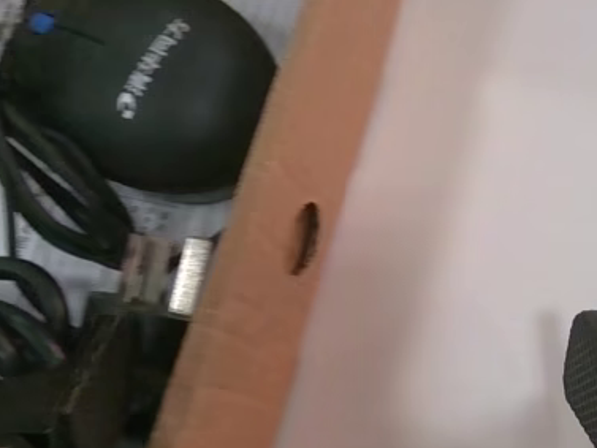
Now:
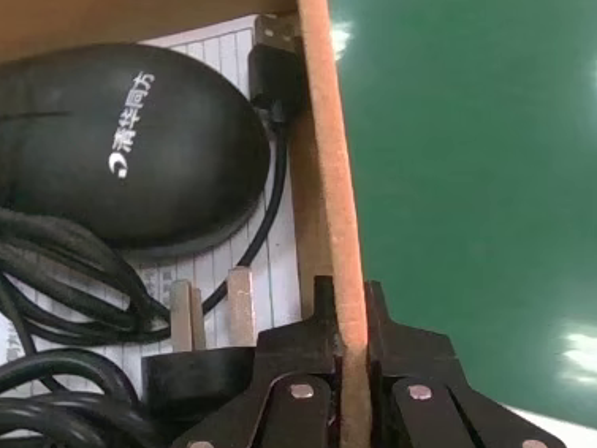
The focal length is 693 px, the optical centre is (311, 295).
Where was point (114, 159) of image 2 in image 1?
moved
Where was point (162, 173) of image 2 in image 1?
moved
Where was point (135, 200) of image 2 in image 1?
moved
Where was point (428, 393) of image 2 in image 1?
on the gripper
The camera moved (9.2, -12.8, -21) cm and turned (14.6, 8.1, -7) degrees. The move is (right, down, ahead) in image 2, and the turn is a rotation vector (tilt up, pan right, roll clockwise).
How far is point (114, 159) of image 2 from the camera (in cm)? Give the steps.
Same point in image 1: it moved, so can't triangulate
Estimated depth ≈ 18.7 cm
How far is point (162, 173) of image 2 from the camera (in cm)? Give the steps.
Same point in image 1: it moved, so can't triangulate
Estimated depth ≈ 18.7 cm
